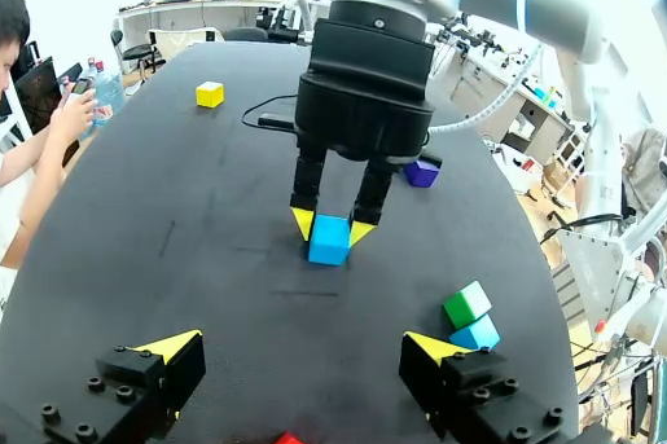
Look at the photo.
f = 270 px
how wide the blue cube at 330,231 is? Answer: 0.031 m.
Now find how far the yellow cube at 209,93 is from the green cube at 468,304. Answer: 0.412 m.
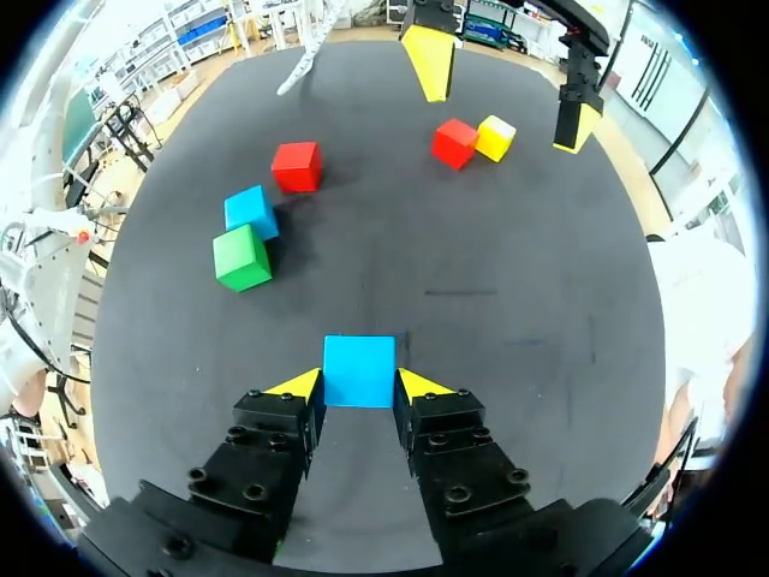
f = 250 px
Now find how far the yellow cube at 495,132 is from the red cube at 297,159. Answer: 0.174 m.
